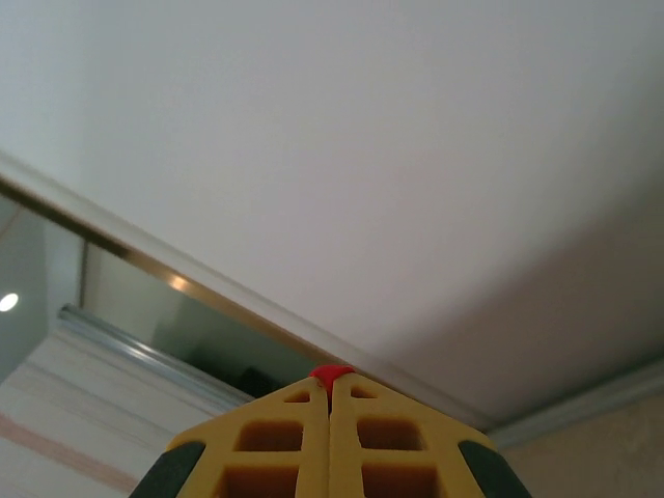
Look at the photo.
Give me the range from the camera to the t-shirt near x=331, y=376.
3.4 in
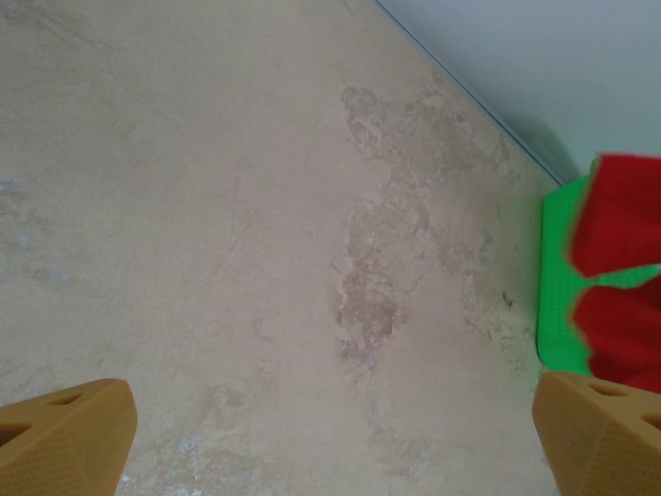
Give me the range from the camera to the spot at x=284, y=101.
14.4 in
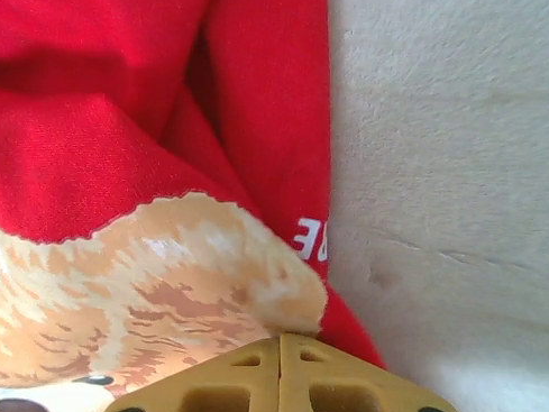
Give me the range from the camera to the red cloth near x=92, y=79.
3.4 in
